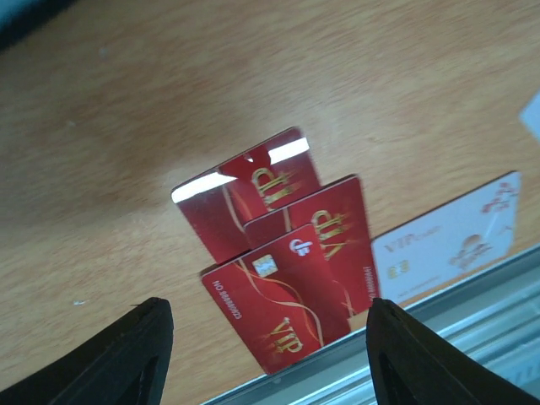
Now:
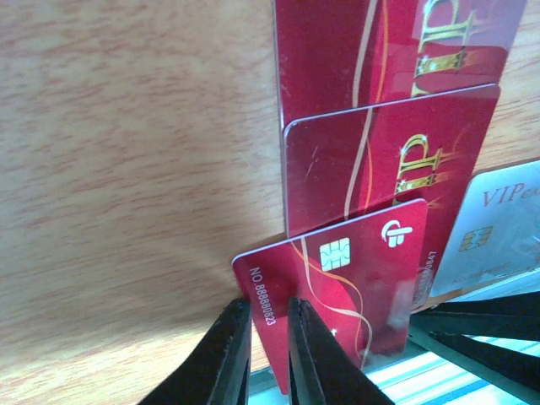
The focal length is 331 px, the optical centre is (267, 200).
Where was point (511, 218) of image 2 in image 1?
[418, 253]
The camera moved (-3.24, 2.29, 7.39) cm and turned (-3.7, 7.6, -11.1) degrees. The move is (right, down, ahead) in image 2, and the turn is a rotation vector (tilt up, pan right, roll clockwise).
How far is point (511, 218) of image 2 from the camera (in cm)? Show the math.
In image 1: (418, 253)
Lens distortion: small
Corrected for the turn = (418, 253) rotated by (3.7, -7.6, 11.1) degrees = (357, 252)
Shift in x = 357 - 511 = -154 px
Pixels from centre = 357 - 267 = 90 px
Depth = (focal length · move right - pixels from centre · move ahead) / shift = (331 · (-3.24) - 90 · 7.39) / (-154) = (-1072.44 - 665.1) / (-154) = -1737.54 / (-154) = 11.3 cm
